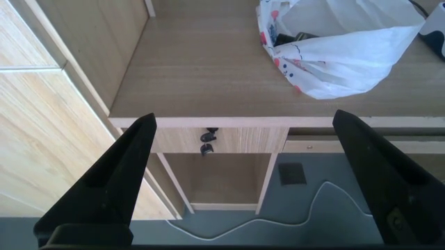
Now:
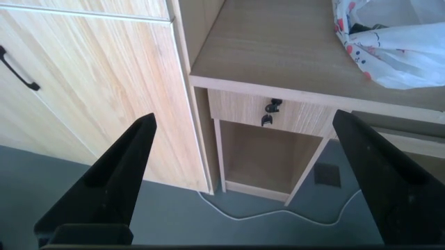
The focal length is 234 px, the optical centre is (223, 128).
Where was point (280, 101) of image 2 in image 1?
[216, 129]
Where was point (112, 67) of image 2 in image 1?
[13, 121]
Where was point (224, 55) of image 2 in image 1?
[148, 87]
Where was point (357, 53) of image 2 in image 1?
[284, 66]
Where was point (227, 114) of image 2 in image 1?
[166, 148]
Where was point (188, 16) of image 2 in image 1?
[87, 56]
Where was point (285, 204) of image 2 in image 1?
[256, 213]
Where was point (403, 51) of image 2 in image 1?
[324, 62]
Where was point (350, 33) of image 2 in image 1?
[274, 46]
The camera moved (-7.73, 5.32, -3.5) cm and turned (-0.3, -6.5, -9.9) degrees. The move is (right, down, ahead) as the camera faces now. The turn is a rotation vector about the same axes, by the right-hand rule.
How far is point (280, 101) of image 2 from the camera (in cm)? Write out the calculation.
In image 1: (216, 129)
Lens distortion: small
Without the rotation = (216, 129) rotated by (0.3, 6.5, 9.9) degrees = (242, 129)
Shift in x = 242 - 280 = -38 px
Pixels from centre = 242 - 223 = 19 px
Depth = (focal length * move right - pixels from centre * move ahead) / shift = (234 * (-7.73) - 19 * (-3.5)) / (-38) = (-1808.82 - (-66.5)) / (-38) = -1742.32 / (-38) = 45.9 cm
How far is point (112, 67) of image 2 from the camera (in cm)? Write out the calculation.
In image 1: (13, 121)
Lens distortion: small
Without the rotation = (13, 121) rotated by (0.3, 6.5, 9.9) degrees = (60, 90)
Shift in x = 60 - 112 = -52 px
Pixels from centre = 60 - 223 = -163 px
Depth = (focal length * move right - pixels from centre * move ahead) / shift = (234 * (-7.73) - (-163) * (-3.5)) / (-52) = (-1808.82 - 570.5) / (-52) = -2379.32 / (-52) = 45.8 cm
